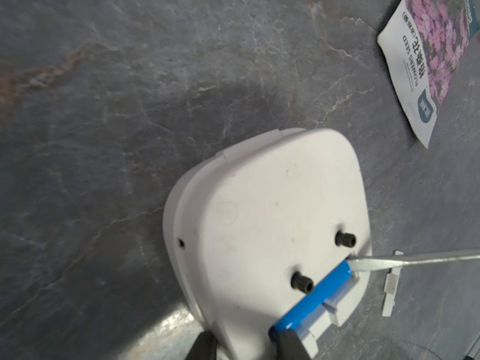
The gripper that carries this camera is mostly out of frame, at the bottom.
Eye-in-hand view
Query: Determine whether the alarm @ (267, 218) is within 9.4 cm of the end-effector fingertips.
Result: Yes.
